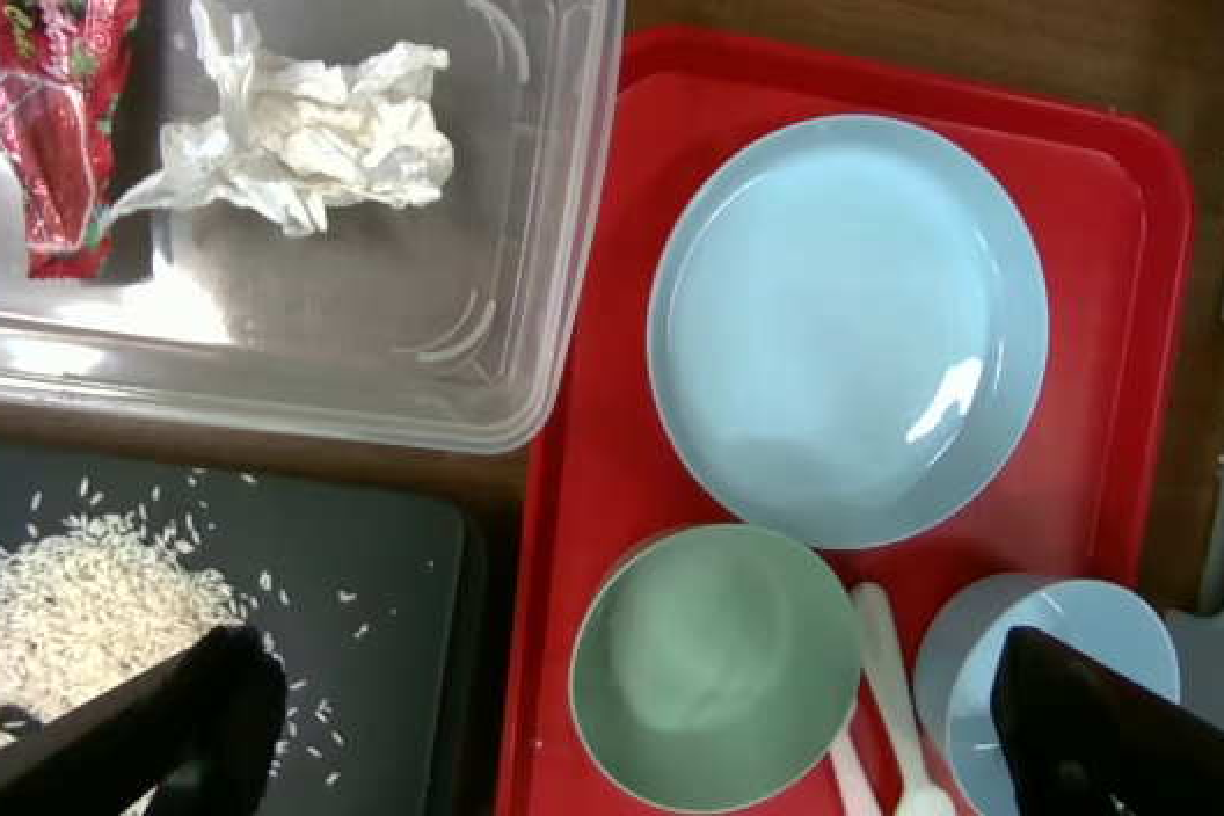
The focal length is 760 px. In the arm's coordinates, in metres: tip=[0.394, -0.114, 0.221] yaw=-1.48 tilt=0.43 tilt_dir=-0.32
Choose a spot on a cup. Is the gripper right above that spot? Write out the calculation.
Cup: at (717, 666)
Going straight down, the gripper lands at: (540, 448)
Error right in the picture ≈ 0.081 m
Error up in the picture ≈ -0.103 m
Picture right, in the arm's axes = (cos(yaw), sin(yaw)) = (cos(-1.48), sin(-1.48)) = (0.091, -0.996)
Picture up, in the arm's axes = (-sin(yaw), cos(yaw)) = (0.996, 0.091)
Move = error right × picture right + error up × picture up = 0.081 × (0.091, -0.996) + (-0.103) × (0.996, 0.091) = (-0.095, -0.090) m
Target = tip + move = (0.394, -0.114) + (-0.095, -0.090) = (0.299, -0.204) m
Length of the move = √((-0.095)² + (-0.090)²) = 0.131 m
Lined up (within 0.02 m)? 0.131 ≥ 0.02, so no
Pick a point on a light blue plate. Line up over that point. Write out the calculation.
Light blue plate: at (851, 314)
Going straight down, the gripper lands at: (540, 448)
Error right in the picture ≈ 0.140 m
Error up in the picture ≈ 0.058 m
Picture right, in the arm's axes = (cos(yaw), sin(yaw)) = (cos(-1.48), sin(-1.48)) = (0.091, -0.996)
Picture up, in the arm's axes = (-sin(yaw), cos(yaw)) = (0.996, 0.091)
Move = error right × picture right + error up × picture up = 0.140 × (0.091, -0.996) + 0.058 × (0.996, 0.091) = (0.071, -0.134) m
Target = tip + move = (0.394, -0.114) + (0.071, -0.134) = (0.465, -0.248) m
Length of the move = √(0.071² + (-0.134)²) = 0.152 m
Lined up before moving (within 0.02 m)? 0.152 ≥ 0.02, so no
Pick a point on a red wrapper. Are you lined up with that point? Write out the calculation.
Red wrapper: at (47, 28)
Going straight down, the gripper lands at: (540, 448)
Error right in the picture ≈ -0.172 m
Error up in the picture ≈ 0.151 m
Picture right, in the arm's axes = (cos(yaw), sin(yaw)) = (cos(-1.48), sin(-1.48)) = (0.091, -0.996)
Picture up, in the arm's axes = (-sin(yaw), cos(yaw)) = (0.996, 0.091)
Move = error right × picture right + error up × picture up = -0.172 × (0.091, -0.996) + 0.151 × (0.996, 0.091) = (0.135, 0.185) m
Target = tip + move = (0.394, -0.114) + (0.135, 0.185) = (0.529, 0.071) m
Length of the move = √(0.135² + 0.185²) = 0.229 m
Lined up (within 0.02 m)? 0.229 ≥ 0.02, so no
